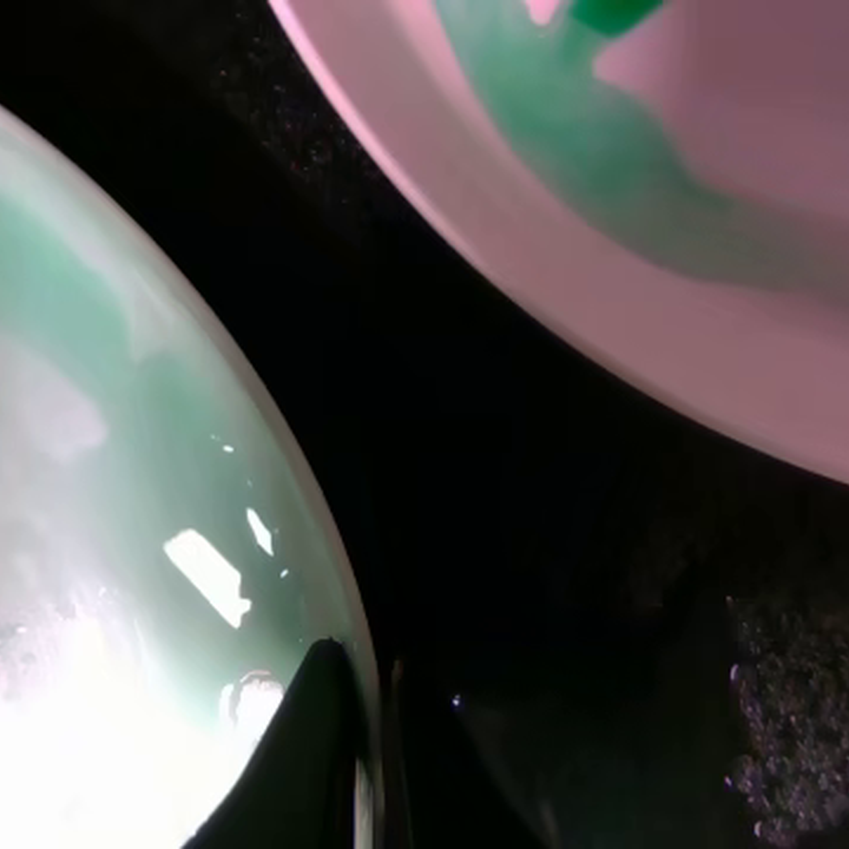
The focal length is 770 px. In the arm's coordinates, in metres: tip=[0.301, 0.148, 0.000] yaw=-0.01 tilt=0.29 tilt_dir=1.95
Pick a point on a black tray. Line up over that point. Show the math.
Black tray: pixel (553, 543)
Going straight down, the gripper lands at: (357, 679)
Error right in the picture ≈ 0.025 m
Error up in the picture ≈ 0.019 m
Picture right, in the arm's axes = (cos(yaw), sin(yaw)) = (cos(-0.01), sin(-0.01)) = (1.000, -0.010)
Picture up, in the arm's axes = (-sin(yaw), cos(yaw)) = (0.010, 1.000)
Move = error right · picture right + error up · picture up = 0.025 · (1.000, -0.010) + 0.019 · (0.010, 1.000) = (0.025, 0.019) m
New position = tip + move = (0.301, 0.148) + (0.025, 0.019) = (0.326, 0.167) m
Length of the move = √(0.025² + 0.019²) = 0.031 m
Already lined up (within 0.02 m)? 0.031 ≥ 0.02, so no
